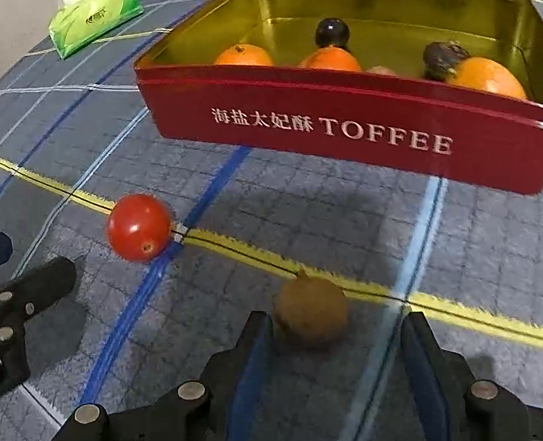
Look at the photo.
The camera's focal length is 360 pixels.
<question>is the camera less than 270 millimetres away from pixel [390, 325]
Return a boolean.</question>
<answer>true</answer>
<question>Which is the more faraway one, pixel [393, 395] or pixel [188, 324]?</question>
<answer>pixel [188, 324]</answer>
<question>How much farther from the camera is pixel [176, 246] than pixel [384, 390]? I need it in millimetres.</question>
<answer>57 millimetres</answer>
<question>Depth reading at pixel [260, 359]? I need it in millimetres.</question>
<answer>98 millimetres</answer>
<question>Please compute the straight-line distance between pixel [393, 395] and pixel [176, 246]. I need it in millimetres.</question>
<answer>114 millimetres</answer>
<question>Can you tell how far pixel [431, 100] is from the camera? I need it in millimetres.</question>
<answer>131 millimetres</answer>
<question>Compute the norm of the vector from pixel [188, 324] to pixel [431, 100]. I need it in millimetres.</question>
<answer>135 millimetres</answer>
